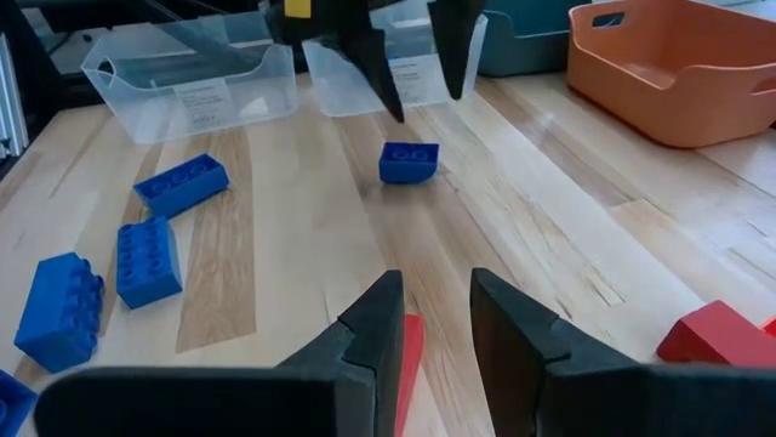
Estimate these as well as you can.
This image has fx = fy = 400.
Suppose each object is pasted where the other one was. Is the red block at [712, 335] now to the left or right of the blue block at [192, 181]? Left
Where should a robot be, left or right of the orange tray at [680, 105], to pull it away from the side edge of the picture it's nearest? Left
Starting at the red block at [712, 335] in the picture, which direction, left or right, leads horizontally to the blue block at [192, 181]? Left
